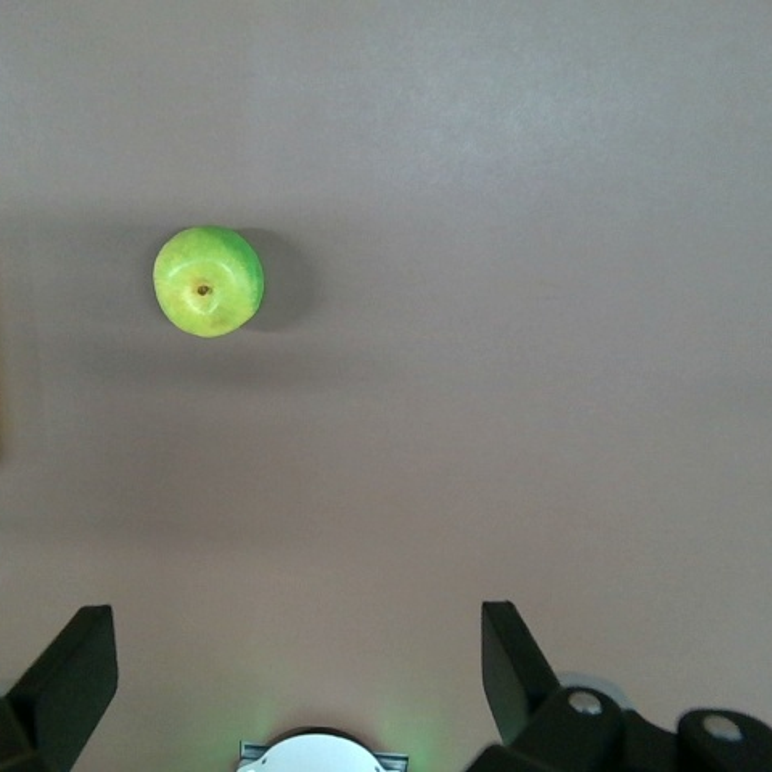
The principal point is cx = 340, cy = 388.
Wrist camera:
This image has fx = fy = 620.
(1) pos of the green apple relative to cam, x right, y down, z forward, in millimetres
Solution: (-92, -79, 442)
